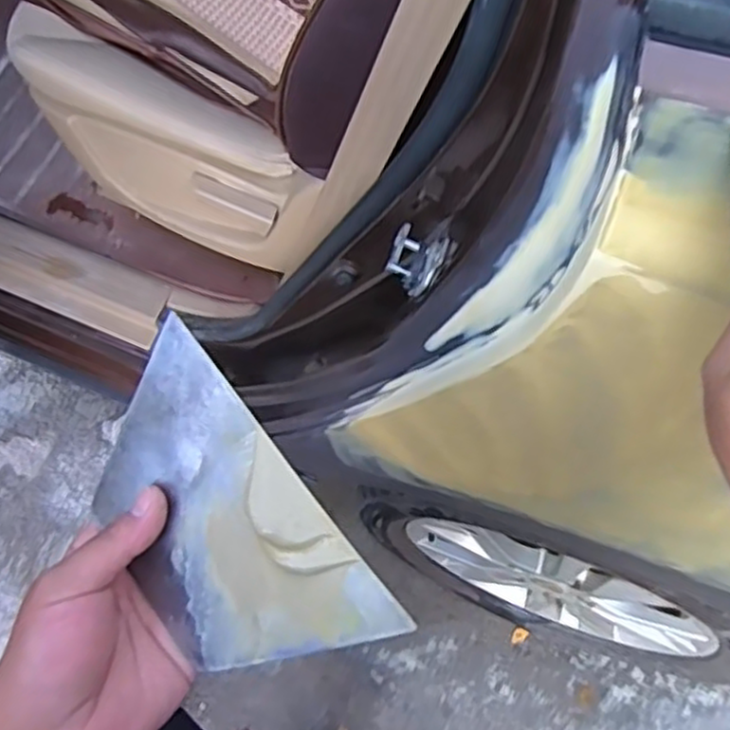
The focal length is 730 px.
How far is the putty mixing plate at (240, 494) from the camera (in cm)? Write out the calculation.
Opposite edges: (168, 313), (414, 631)
Real size ≈ 19.4 cm
Apparent size = √((414 - 168)² + (631 - 313)²) = 402 px
Depth = focal length × real size / apparent size = 730 × 19.4 / 402 = 35.2 cm
